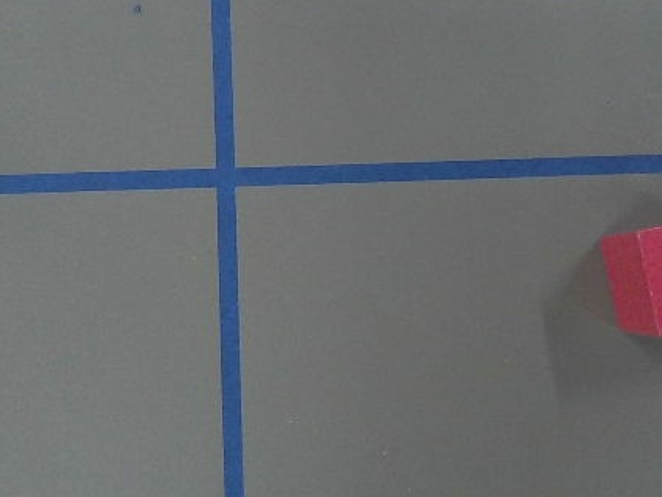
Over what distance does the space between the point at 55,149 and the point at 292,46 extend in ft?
0.446

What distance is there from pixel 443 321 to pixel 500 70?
138mm

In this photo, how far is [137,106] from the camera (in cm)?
38.9

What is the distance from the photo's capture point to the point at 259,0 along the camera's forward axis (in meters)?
0.390

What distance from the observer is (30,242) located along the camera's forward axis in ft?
1.267

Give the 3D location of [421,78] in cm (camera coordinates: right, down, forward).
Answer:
(4.9, -9.1, 39.0)

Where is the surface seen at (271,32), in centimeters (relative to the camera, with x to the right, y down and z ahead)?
(-3.2, -11.5, 39.0)

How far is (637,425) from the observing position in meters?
0.384

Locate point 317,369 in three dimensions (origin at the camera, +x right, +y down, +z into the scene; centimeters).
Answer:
(-0.7, 6.4, 38.5)

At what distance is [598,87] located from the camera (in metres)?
0.389

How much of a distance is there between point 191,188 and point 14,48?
11.9 centimetres

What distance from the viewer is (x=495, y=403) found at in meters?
0.385

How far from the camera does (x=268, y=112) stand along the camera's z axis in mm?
389

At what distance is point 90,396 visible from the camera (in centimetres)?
38.4

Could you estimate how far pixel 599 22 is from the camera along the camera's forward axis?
0.390 m

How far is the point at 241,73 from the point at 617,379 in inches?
10.12

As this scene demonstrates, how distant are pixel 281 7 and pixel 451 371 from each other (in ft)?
0.702

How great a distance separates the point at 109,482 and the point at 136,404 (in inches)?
1.64
